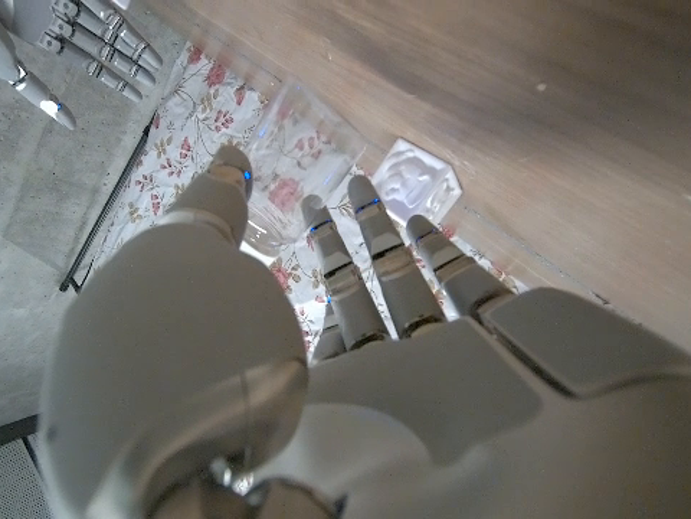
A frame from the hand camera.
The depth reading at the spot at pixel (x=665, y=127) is 97mm.
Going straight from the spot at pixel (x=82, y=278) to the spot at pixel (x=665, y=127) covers 1309mm.
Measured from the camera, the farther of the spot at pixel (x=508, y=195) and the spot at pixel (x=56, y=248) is the spot at pixel (x=56, y=248).
